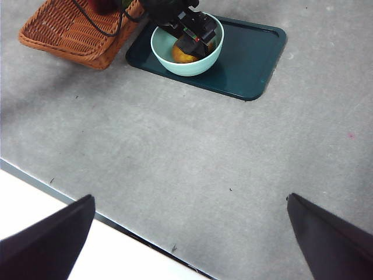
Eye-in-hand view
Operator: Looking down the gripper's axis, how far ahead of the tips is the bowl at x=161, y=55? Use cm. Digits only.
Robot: 35
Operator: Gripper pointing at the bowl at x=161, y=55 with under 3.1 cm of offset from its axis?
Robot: no
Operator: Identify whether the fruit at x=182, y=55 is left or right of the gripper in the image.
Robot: left
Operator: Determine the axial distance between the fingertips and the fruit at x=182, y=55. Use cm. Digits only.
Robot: 35
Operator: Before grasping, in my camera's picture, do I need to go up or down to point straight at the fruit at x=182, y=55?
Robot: up
